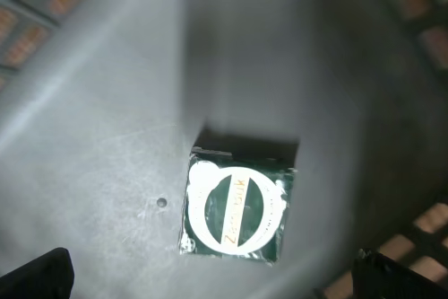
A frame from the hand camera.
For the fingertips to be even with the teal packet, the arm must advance 7.5 cm.
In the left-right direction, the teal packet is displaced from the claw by 1.7 cm to the right.
